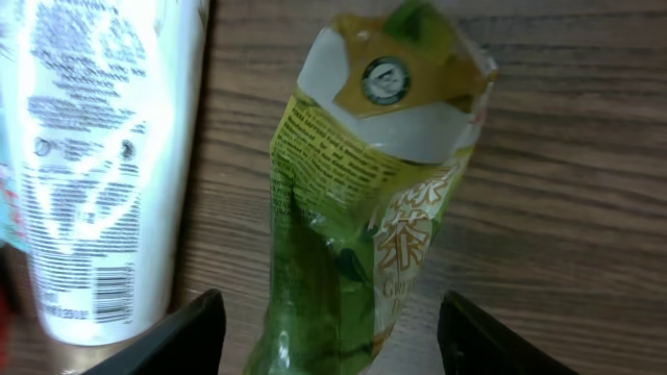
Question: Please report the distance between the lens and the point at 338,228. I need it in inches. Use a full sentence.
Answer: From where the picture was taken, the point at 338,228 is about 3.9 in away.

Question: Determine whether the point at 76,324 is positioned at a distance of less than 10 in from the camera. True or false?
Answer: True

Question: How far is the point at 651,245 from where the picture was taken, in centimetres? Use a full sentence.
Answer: Looking through the camera, the point at 651,245 is about 12.5 cm away.

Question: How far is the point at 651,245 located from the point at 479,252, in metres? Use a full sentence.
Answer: The real-world distance between the point at 651,245 and the point at 479,252 is approximately 0.060 m.

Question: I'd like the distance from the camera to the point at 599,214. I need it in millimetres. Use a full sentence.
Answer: The camera sees the point at 599,214 at a depth of 125 mm.

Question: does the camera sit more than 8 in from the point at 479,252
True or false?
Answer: False

